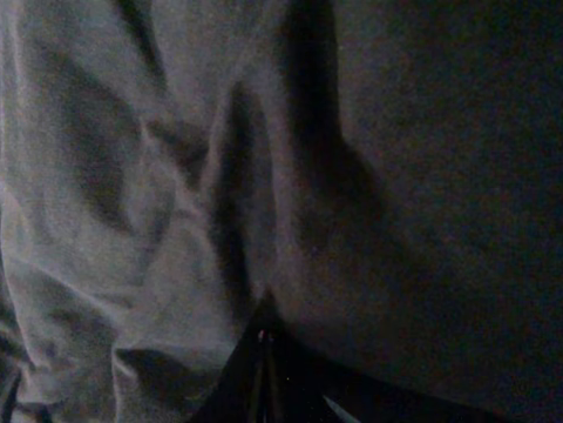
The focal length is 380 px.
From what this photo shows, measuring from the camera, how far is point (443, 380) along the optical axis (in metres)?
0.079

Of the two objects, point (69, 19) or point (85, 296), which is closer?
point (69, 19)

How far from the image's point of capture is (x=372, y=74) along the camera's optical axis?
70 mm

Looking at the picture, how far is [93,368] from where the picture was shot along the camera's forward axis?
0.409ft

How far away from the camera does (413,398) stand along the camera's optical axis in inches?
3.28

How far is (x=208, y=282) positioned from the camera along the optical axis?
0.095 metres

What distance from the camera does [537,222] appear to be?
0.214 feet

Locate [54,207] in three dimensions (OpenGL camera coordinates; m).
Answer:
(-0.069, 0.001, -0.111)

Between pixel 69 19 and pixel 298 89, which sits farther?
pixel 69 19

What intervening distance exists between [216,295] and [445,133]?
63 mm

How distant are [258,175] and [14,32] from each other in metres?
0.086

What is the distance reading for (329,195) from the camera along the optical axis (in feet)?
0.261

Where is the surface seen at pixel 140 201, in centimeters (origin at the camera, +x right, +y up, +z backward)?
(-3.9, 0.3, -10.3)

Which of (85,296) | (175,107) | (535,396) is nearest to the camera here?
(535,396)

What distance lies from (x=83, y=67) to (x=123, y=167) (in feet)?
0.095

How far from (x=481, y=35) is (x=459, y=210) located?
0.095 ft

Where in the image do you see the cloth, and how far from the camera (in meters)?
[127, 176], 0.103 meters

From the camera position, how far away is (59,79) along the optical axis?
0.337 ft
